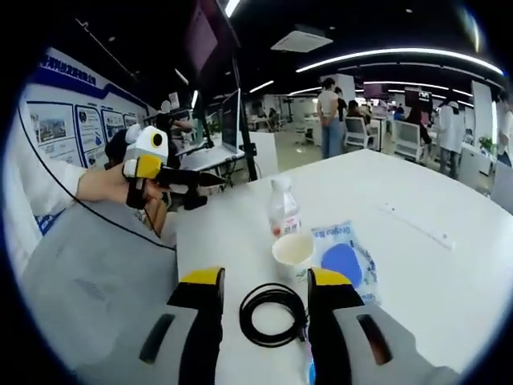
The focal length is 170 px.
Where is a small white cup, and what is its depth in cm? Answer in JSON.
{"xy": [293, 248], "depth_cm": 27.8}
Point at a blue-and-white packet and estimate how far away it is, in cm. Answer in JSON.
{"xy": [345, 257], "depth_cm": 29.7}
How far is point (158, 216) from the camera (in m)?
0.70
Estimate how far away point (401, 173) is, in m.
0.59
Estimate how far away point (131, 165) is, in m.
0.17
